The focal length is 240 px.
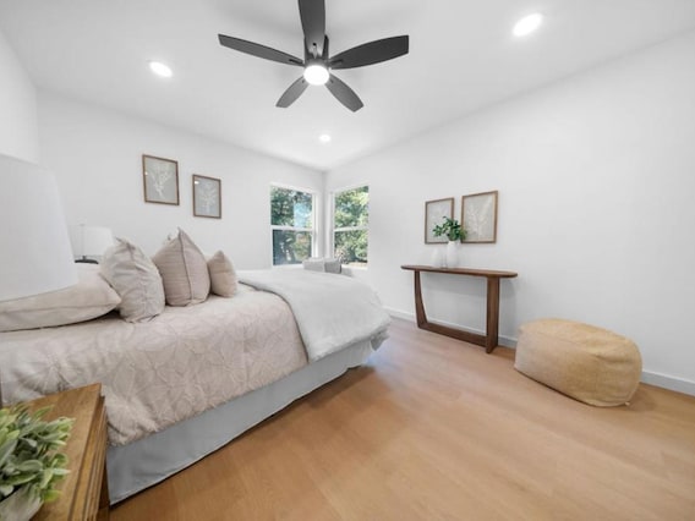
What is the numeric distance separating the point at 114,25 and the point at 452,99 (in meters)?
2.79

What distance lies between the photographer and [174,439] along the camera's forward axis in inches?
41.5

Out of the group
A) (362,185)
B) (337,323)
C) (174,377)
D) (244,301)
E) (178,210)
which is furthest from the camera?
(362,185)

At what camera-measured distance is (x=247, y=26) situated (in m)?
1.60

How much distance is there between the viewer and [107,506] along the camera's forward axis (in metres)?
0.76

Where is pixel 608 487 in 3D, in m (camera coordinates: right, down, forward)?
(1.16, 1.01, 1.16)

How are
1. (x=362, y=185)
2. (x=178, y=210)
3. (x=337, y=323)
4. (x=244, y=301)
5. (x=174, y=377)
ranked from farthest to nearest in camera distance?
(x=362, y=185) → (x=178, y=210) → (x=337, y=323) → (x=244, y=301) → (x=174, y=377)

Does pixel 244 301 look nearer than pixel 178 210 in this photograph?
Yes

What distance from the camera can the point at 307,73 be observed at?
66.8 inches

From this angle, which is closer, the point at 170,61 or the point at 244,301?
the point at 244,301

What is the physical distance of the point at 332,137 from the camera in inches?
125

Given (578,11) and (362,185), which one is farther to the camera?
(362,185)

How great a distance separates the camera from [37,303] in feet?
2.83

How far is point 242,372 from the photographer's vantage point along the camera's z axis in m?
1.19

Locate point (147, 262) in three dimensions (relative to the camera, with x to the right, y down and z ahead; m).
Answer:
(-1.03, 0.01, 1.16)

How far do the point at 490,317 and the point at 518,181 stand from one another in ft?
4.51

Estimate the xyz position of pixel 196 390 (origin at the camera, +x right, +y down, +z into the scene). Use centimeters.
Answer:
(-69, 59, 103)

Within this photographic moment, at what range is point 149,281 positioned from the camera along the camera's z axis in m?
1.11

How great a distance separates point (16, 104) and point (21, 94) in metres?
0.17

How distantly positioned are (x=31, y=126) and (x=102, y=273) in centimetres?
219

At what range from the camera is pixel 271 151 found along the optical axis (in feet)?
11.5

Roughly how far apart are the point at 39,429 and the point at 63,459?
74 mm

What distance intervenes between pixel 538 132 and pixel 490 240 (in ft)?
3.49
